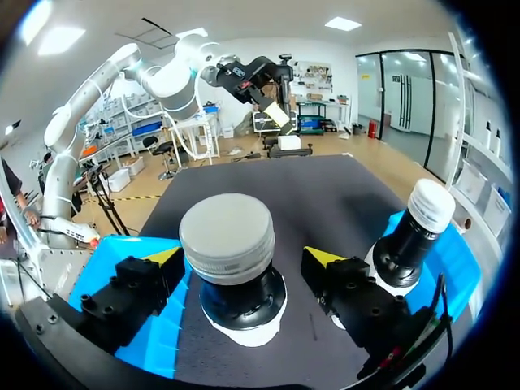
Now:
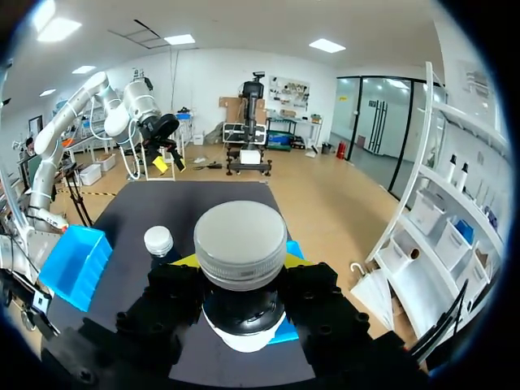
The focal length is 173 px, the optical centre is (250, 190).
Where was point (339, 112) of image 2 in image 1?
[363, 91]
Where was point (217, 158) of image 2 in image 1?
[253, 148]
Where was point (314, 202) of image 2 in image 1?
hidden
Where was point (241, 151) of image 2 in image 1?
[279, 137]
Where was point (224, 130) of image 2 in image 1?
[254, 119]
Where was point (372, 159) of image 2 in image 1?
[402, 136]
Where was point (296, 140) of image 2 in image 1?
[326, 123]
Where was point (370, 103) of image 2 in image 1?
[394, 78]
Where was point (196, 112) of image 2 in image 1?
[222, 105]
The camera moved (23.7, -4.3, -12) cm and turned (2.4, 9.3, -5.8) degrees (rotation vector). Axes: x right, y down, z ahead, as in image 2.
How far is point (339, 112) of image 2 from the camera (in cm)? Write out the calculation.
Same point in image 1: (363, 91)
Lens distortion: too large to triangulate
Depth by eye ≈ 390.3 cm
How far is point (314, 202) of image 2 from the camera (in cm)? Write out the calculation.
Same point in image 1: hidden, so can't triangulate
Depth by eye ≈ 212.1 cm
